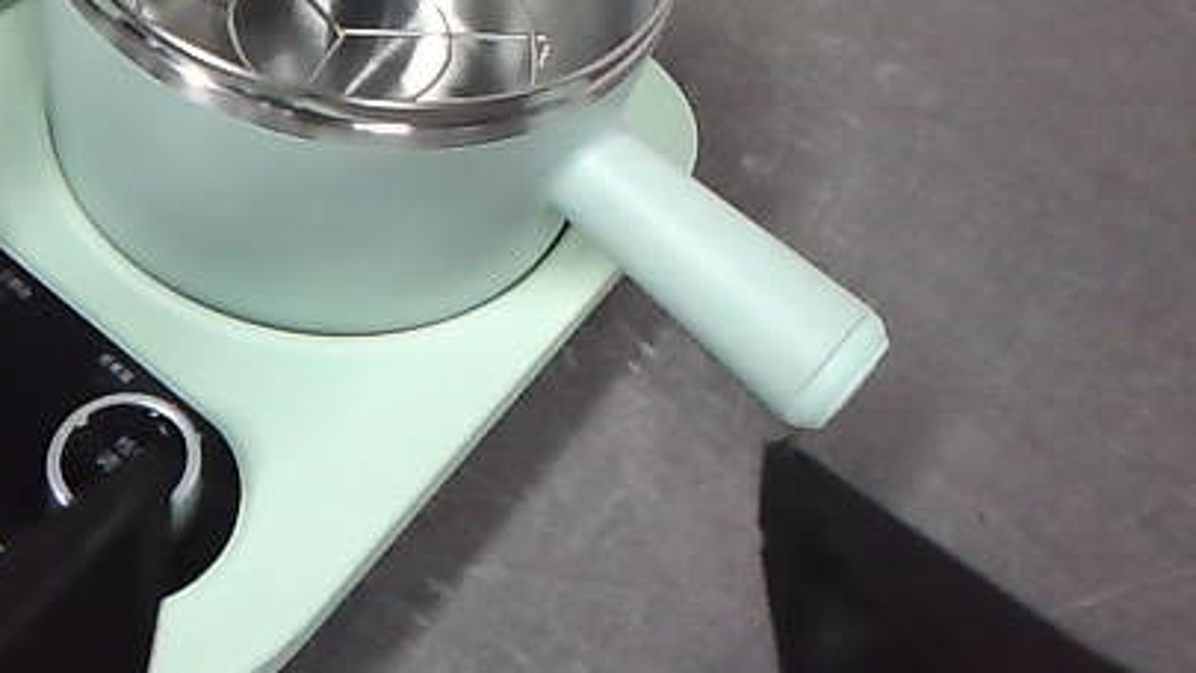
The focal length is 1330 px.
- Suppose the pot handle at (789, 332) gets flicked horizontally so it leaves the picture as soon as possible. Does it go left or right? Return JSON.
- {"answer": "right"}
- For someone facing the lens head-on, which arm, right or left, would have to reach across their body to touch the pot handle? Return JSON.
- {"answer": "right"}
